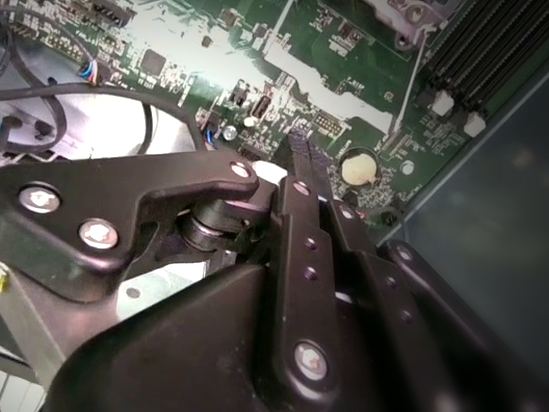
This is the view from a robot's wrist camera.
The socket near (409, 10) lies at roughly 18 cm from the camera.
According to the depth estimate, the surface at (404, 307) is 9 cm from the camera.
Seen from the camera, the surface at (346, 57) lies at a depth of 20 cm.
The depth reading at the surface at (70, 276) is 7 cm.
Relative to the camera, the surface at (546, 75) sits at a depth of 19 cm.
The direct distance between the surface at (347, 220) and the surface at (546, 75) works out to 14 cm.
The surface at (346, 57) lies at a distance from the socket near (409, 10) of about 3 cm.
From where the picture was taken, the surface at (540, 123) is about 19 cm away.
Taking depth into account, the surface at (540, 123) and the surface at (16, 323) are 21 cm apart.
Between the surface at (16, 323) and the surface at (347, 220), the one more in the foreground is the surface at (16, 323).
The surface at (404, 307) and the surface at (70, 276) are 7 cm apart.
